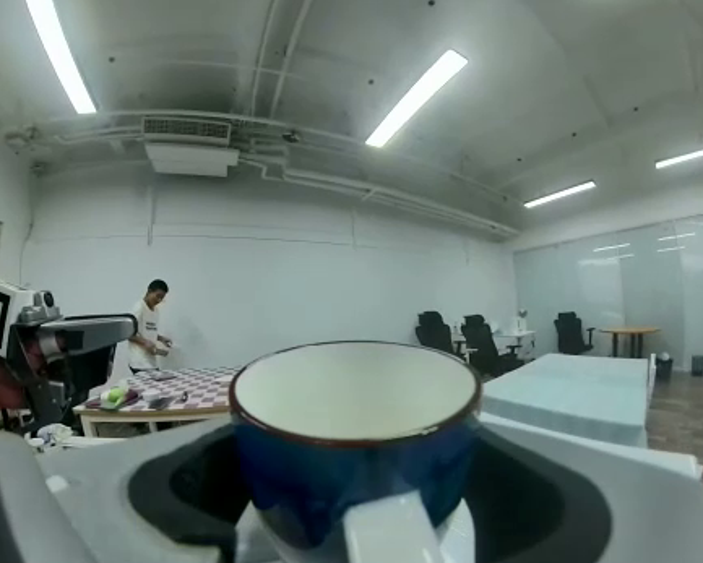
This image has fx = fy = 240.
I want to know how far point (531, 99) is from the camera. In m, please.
~2.43 m

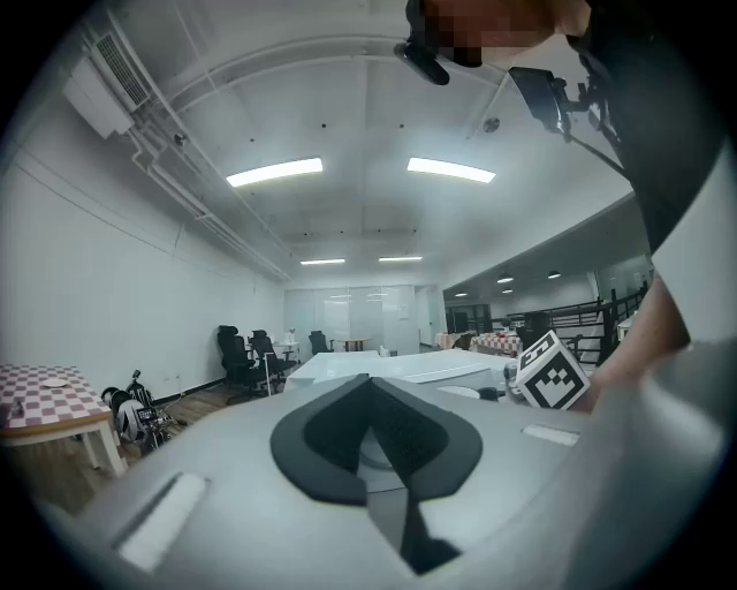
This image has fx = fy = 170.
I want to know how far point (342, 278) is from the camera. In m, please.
~6.04 m

